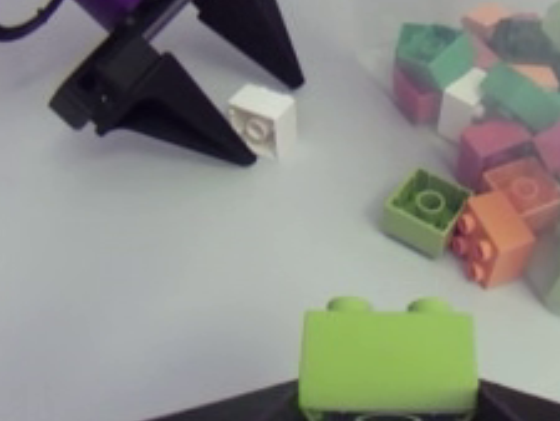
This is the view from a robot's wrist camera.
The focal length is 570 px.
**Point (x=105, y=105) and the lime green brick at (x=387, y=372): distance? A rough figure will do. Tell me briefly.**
About 205mm, straight-line.

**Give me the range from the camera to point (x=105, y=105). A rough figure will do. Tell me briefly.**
Around 249mm.

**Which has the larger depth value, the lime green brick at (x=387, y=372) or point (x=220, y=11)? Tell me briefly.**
point (x=220, y=11)

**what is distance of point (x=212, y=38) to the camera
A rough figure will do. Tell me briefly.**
Roughly 403mm.

